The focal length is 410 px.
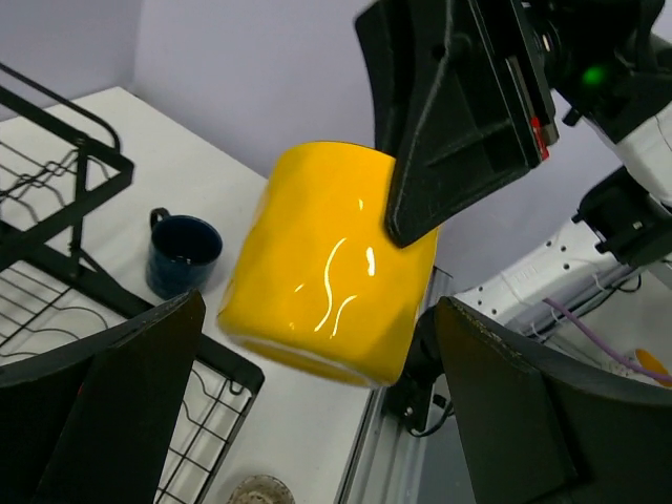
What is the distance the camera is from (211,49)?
0.771 metres

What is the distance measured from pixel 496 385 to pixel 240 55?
806 mm

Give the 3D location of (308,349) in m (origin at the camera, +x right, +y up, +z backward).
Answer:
(-0.009, -0.033, -0.144)

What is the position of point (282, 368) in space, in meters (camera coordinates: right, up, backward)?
(-0.071, -0.156, -0.565)

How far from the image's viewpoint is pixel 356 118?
2.485 ft

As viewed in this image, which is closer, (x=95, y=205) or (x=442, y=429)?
(x=95, y=205)

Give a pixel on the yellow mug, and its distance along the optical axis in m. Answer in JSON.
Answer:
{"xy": [331, 277], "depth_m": 0.149}

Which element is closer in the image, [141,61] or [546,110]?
[546,110]

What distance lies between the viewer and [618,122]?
279 mm

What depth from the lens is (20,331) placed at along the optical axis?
0.447 metres

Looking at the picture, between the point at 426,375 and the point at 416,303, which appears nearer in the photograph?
the point at 416,303

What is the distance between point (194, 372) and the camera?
504mm

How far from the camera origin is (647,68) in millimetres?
245

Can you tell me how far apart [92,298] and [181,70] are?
1.713 feet

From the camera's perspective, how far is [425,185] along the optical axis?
16.7cm

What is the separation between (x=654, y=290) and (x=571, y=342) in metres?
0.190

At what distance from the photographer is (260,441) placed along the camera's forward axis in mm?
486

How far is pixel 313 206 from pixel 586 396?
0.373 feet
